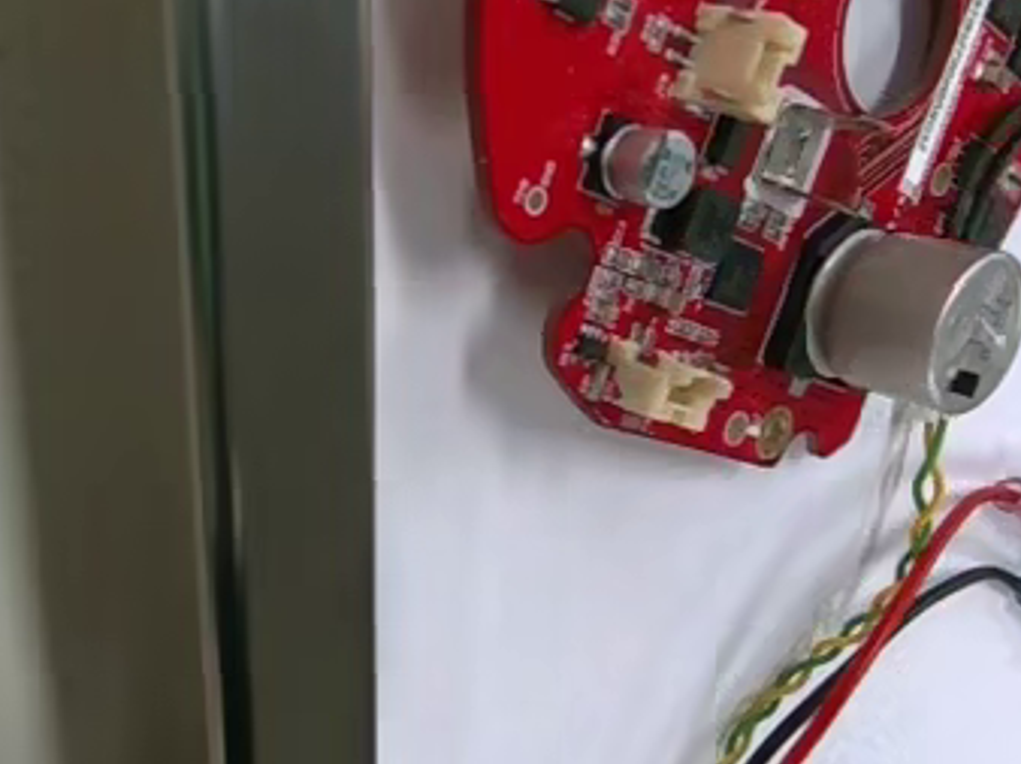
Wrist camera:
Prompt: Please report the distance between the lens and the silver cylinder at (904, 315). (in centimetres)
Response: That's 11.5 centimetres.

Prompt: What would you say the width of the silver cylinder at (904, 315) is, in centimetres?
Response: It's about 2.1 centimetres across.

